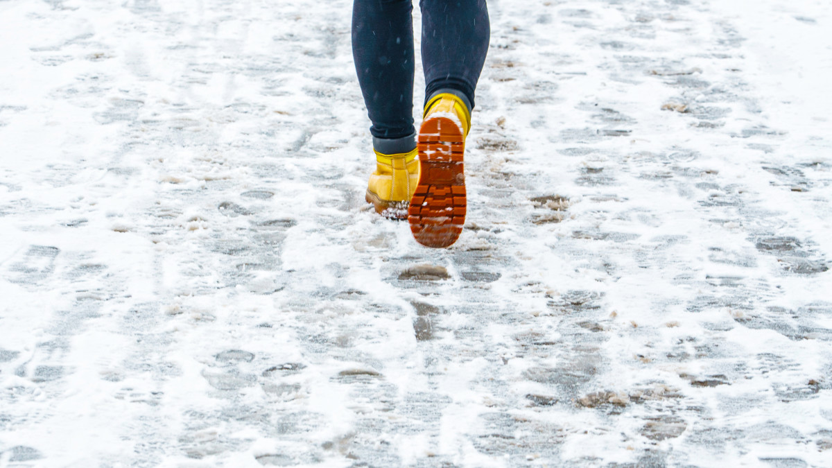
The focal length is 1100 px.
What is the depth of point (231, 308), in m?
2.16
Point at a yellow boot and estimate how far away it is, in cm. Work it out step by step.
Location: (441, 172)
Edge pixels: (434, 245), (448, 92)
Size in pixels = √((448 − 434)² + (245 − 92)²) = 154 px
Real size ≈ 31.0 cm
Distance = focal length × real size / size in pixels = 1100 × 31.0 / 154 = 221.4 cm
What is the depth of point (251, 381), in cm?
196.8
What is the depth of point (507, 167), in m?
2.79
